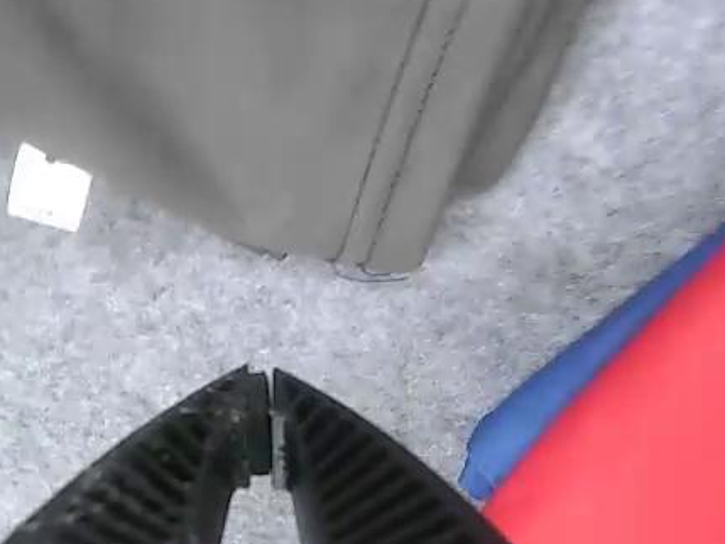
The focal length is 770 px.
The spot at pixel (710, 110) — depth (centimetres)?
It's roughly 17.3 centimetres from the lens.
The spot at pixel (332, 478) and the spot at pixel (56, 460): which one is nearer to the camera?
The spot at pixel (332, 478) is closer.
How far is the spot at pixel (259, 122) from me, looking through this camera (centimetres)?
Somewhere near 17.2 centimetres.
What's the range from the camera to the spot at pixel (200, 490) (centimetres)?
Close to 10.1 centimetres.
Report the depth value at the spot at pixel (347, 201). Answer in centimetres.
Close to 18.1 centimetres.
